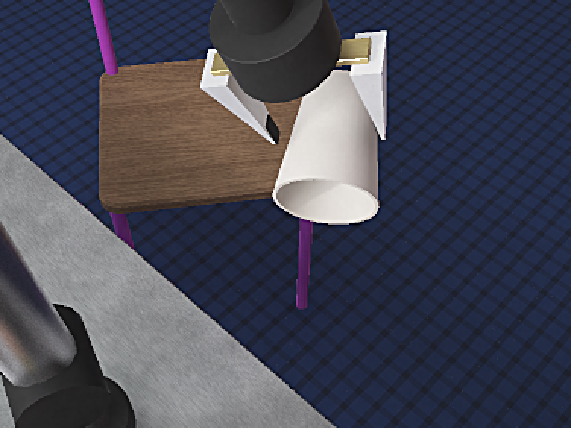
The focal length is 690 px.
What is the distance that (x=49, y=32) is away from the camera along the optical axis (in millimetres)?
2413

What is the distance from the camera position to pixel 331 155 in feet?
1.86

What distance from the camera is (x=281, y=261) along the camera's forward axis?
179.8cm

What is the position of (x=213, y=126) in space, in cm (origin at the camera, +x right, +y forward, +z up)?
(-15.0, 145.2, 18.0)

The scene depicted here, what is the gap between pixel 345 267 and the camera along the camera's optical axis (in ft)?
5.87

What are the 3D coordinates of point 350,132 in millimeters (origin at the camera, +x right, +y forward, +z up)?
(53, 581, 67)

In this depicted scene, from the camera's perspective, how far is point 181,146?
1414 millimetres

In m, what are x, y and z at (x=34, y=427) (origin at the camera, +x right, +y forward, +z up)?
(-0.234, 0.626, -0.199)

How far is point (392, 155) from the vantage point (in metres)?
2.05

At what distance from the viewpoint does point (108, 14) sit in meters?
2.48

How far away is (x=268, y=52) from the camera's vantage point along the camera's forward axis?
45.4 cm

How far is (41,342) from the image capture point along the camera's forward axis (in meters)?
0.57
